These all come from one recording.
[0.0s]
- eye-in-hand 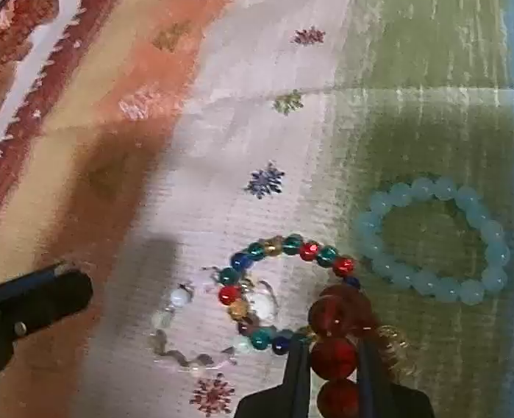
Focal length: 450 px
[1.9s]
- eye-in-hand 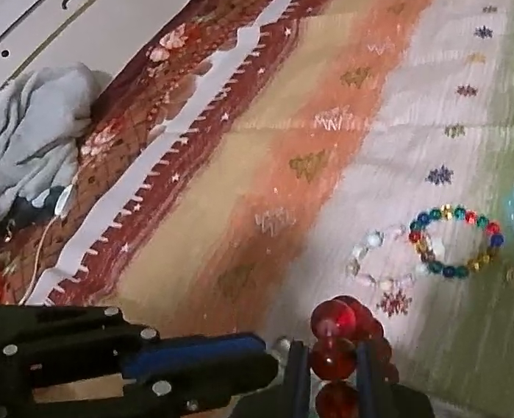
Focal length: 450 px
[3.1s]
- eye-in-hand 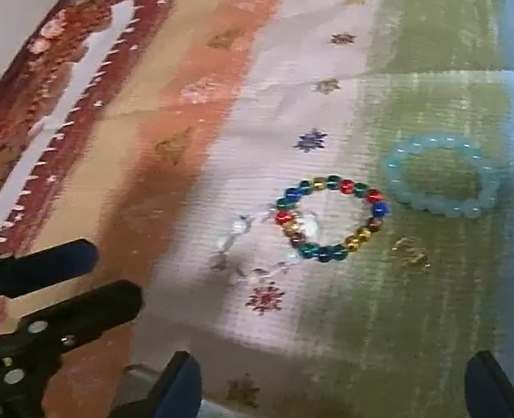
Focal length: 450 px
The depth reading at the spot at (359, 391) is 218mm.
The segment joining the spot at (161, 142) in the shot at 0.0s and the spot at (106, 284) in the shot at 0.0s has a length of 102mm.
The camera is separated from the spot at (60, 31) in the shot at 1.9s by 844mm.
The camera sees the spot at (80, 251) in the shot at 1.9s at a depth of 505mm.
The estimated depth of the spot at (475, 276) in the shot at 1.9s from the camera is 276mm.
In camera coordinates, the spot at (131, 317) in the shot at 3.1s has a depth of 181mm.
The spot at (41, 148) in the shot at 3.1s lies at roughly 512mm from the camera.
